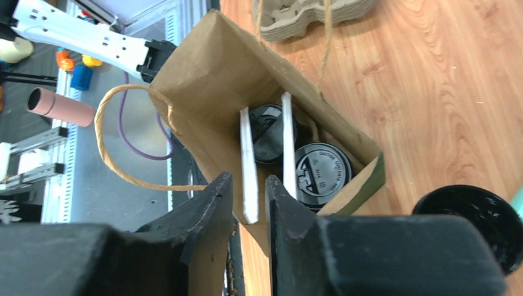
Looking at the image, is the black cup situated on the gripper's left or right? right
0.1 m forward along the gripper axis — would that still leave it short of the black cup? Write 1 for yes and 0 for no. 0
